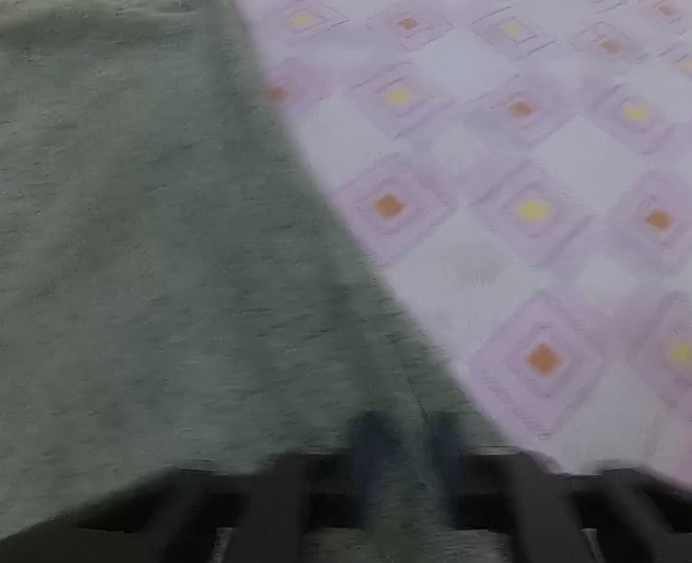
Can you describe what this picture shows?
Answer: A plain grey-green cloth lies over a white and light purple diamond-patterned fabric, with blurry dark gripper parts along the bottom edge.
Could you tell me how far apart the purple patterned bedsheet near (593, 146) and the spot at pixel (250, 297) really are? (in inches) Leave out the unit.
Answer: 6.0
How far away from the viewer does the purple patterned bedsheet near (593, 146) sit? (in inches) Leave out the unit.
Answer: 8.1
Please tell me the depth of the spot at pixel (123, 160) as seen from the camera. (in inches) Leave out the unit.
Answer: 8.2
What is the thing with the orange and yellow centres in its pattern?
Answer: It is a white and light purple fabric with a diamond pattern, which looks like a bedsheet.
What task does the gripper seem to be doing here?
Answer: It seems to be handling a piece of cloth, perhaps to fold or straighten it.
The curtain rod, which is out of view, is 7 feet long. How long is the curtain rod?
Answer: 7 feet
